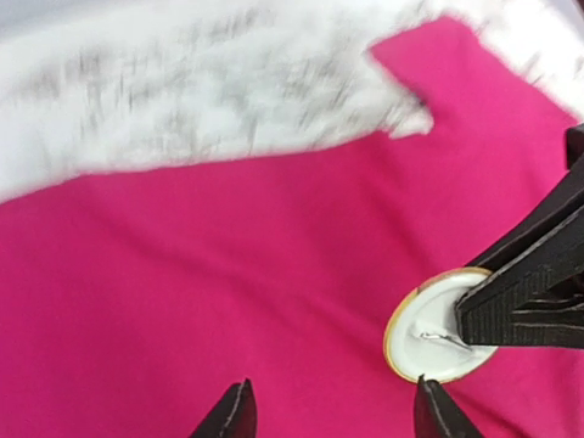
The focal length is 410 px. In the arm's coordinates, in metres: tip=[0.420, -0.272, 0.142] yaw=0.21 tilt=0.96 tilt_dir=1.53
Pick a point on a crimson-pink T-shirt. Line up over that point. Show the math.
Crimson-pink T-shirt: at (117, 298)
Going straight down, the gripper lands at: (257, 394)
Error right in the picture: about -0.083 m
Error up in the picture: about 0.046 m
Picture right, in the arm's axes = (cos(yaw), sin(yaw)) = (cos(0.21), sin(0.21)) = (0.978, 0.208)
Picture up, in the arm's axes = (-sin(yaw), cos(yaw)) = (-0.208, 0.978)
Move = error right * picture right + error up * picture up = -0.083 * (0.978, 0.208) + 0.046 * (-0.208, 0.978) = (-0.091, 0.028) m
Goal = tip + move = (0.420, -0.272) + (-0.091, 0.028) = (0.329, -0.244) m
Length of the move = sqrt((-0.091)^2 + 0.028^2) = 0.095 m
Lined up already (within 0.02 m)? 0.095 >= 0.02, so no
